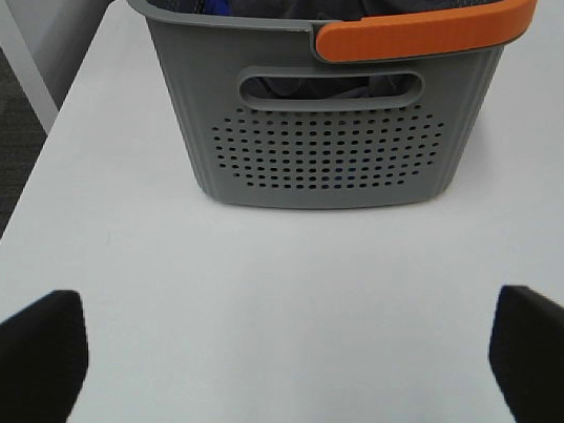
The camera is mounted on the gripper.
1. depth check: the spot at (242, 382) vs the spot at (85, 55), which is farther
The spot at (85, 55).
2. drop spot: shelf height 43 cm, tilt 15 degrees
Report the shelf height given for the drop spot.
43 cm
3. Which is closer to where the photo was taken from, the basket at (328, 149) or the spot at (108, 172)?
The basket at (328, 149).
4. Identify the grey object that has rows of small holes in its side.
A plastic basket
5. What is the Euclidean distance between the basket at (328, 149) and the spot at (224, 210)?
121 millimetres.
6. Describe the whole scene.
A grey plastic basket with an orange piece along its rim stands on a plain white surface, with dark items inside it. Two dark gripper fingertips show at the lower left and right edges.
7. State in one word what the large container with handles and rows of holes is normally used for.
Storage
